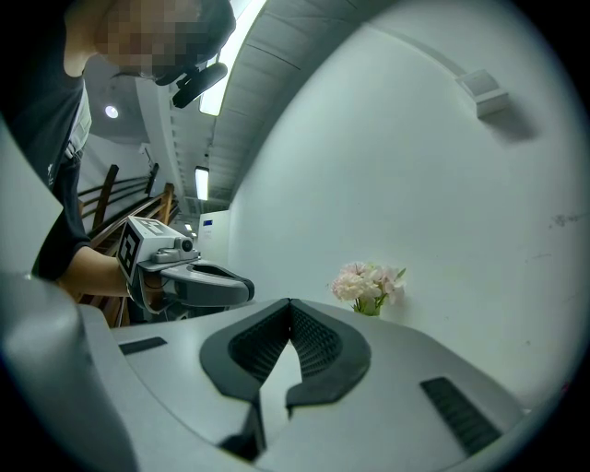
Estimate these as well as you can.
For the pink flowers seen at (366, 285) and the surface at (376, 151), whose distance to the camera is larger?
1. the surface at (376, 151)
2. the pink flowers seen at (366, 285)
1.
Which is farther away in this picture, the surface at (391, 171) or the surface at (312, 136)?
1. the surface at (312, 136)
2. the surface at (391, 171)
1.
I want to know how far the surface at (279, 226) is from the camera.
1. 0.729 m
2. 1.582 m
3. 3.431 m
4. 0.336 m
1.
